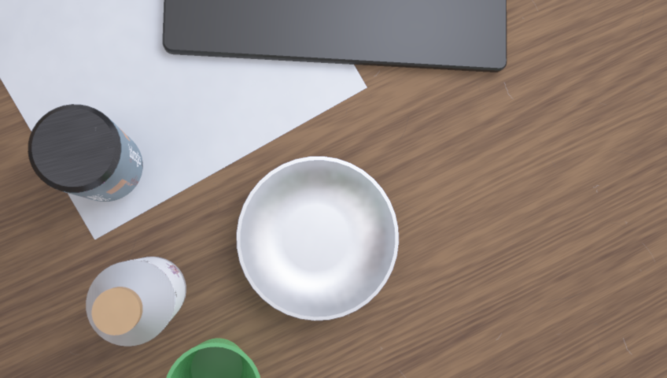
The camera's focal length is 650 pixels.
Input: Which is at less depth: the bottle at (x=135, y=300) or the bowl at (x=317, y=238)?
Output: The bottle
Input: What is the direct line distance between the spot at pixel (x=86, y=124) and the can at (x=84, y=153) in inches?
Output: 0.8 inches
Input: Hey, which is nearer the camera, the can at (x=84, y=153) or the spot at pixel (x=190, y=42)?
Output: The can at (x=84, y=153)
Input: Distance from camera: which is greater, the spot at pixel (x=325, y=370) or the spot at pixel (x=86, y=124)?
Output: The spot at pixel (x=325, y=370)
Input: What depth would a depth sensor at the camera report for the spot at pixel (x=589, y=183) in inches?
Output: 26.2 inches
